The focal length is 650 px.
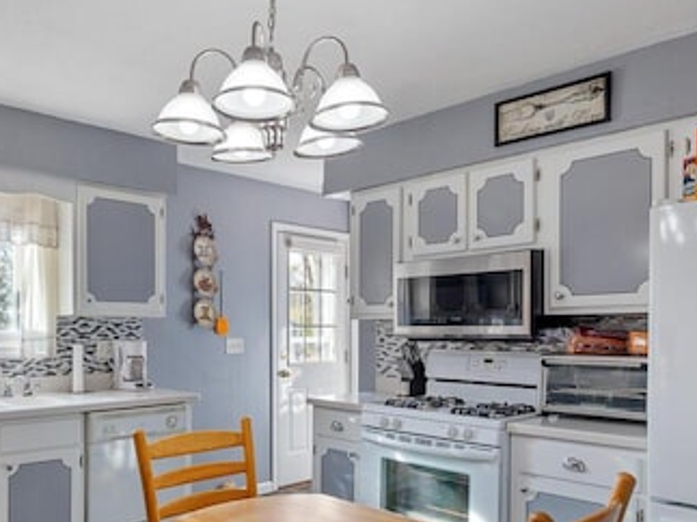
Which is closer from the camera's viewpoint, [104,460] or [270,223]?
[104,460]

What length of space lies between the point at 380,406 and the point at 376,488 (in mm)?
412

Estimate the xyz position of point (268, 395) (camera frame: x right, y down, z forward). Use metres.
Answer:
(-0.62, 1.04, 4.83)

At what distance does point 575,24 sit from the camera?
275cm

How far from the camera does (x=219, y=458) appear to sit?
3.79 metres

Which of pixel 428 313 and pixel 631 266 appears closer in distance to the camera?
pixel 631 266

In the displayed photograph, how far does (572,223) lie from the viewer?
3.16m

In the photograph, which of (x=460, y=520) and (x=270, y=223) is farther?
(x=270, y=223)

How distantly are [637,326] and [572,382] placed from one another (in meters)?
0.41

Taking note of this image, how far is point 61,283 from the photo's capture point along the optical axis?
11.5ft

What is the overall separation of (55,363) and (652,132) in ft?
10.5

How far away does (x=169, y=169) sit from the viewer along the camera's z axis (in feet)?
13.1

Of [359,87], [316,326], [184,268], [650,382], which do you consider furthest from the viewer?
[316,326]

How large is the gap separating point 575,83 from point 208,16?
5.59 feet

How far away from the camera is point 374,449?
3230 millimetres

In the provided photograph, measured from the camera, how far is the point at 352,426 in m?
3.47

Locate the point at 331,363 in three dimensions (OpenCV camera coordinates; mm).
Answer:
(-159, 868, 5391)

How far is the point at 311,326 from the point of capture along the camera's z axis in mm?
5270

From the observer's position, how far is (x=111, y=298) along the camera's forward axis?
3574 mm

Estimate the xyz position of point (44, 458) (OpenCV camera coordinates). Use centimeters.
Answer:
(-148, 96, 291)

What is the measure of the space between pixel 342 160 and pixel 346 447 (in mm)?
1743

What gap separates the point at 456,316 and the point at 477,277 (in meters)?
0.23

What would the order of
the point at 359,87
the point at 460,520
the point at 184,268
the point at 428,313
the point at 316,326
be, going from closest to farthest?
the point at 359,87, the point at 460,520, the point at 428,313, the point at 184,268, the point at 316,326
